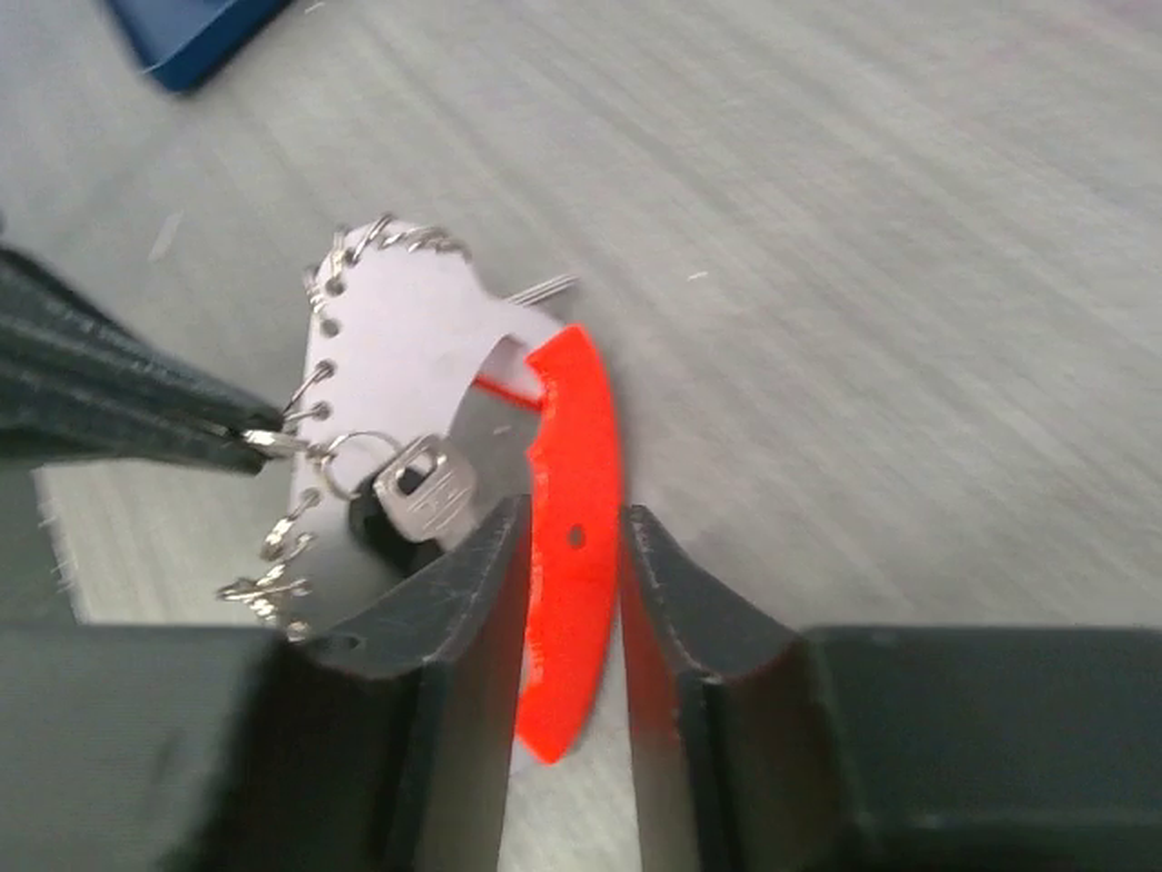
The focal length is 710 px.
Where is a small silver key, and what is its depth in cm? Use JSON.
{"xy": [438, 509], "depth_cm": 16.8}
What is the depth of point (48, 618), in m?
0.269
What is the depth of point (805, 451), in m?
0.193
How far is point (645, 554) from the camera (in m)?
0.111
